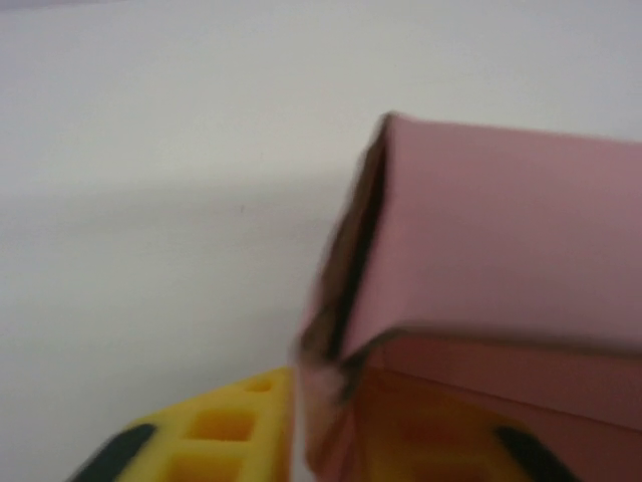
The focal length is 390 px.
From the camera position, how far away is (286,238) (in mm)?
174

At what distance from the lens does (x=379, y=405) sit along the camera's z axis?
7.2cm

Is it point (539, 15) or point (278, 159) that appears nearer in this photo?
point (278, 159)

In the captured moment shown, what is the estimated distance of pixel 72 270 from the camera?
6.73 inches

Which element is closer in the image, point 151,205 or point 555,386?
point 555,386

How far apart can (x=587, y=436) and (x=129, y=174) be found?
8.77 inches

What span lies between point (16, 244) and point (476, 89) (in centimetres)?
25.6

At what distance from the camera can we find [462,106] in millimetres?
222

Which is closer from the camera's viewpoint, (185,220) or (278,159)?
(185,220)

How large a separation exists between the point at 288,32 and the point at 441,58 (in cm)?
11.2

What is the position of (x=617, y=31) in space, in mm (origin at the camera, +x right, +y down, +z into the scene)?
(199, -139, 259)

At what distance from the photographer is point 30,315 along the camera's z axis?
159 millimetres

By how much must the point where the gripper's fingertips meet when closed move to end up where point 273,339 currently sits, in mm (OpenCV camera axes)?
(-18, 2, 54)

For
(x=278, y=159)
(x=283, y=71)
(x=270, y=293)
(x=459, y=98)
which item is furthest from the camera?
(x=283, y=71)

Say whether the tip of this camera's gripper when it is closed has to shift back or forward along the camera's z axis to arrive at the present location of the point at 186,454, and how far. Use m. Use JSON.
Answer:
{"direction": "back", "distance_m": 0.035}

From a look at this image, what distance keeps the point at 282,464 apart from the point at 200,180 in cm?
15.7

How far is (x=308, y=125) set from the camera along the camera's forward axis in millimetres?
221

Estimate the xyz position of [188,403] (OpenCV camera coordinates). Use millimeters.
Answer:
(-24, 30, 73)

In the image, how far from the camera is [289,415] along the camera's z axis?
75 millimetres

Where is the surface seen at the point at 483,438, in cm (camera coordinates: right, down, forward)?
(2.6, 3.1, 6.1)

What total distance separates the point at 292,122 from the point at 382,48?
0.10 meters

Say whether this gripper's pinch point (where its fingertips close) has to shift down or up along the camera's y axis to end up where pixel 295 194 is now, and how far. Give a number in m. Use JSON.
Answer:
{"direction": "up", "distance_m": 0.057}

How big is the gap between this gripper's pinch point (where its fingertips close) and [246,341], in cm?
6.1

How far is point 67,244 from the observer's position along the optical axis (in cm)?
18.0

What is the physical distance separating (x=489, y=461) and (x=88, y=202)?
0.667 feet

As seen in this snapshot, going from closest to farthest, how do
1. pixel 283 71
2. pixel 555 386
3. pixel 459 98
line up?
1. pixel 555 386
2. pixel 459 98
3. pixel 283 71

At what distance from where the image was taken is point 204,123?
0.746ft
